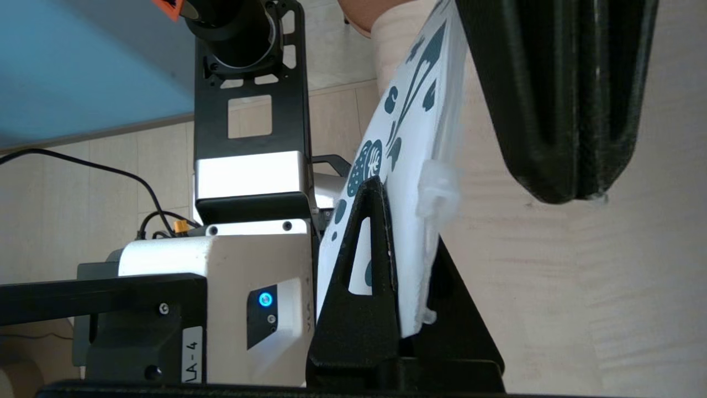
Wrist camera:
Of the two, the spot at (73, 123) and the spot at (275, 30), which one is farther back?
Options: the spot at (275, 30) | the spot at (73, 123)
the spot at (73, 123)
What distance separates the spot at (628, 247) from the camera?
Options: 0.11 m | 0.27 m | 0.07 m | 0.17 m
0.27 m
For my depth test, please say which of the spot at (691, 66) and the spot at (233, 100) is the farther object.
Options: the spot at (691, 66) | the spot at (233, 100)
the spot at (233, 100)
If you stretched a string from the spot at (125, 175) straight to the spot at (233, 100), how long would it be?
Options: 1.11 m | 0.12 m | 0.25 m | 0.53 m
1.11 m
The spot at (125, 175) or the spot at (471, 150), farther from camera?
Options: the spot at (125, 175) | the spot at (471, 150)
the spot at (125, 175)
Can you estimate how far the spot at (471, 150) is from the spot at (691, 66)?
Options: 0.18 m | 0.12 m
0.18 m
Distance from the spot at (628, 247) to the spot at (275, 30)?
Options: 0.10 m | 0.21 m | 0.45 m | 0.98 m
0.45 m
